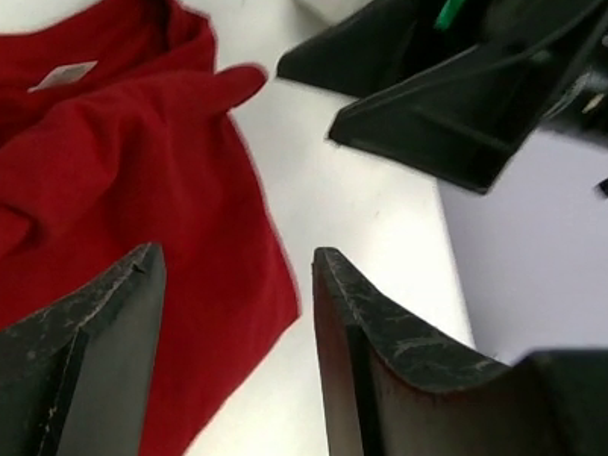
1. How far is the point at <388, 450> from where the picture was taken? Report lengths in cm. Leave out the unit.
7.1
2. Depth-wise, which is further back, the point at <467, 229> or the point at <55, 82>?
point at <467, 229>
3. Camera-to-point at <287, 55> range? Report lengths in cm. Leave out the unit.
28.4
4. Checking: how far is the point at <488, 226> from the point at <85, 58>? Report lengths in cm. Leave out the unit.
63.8
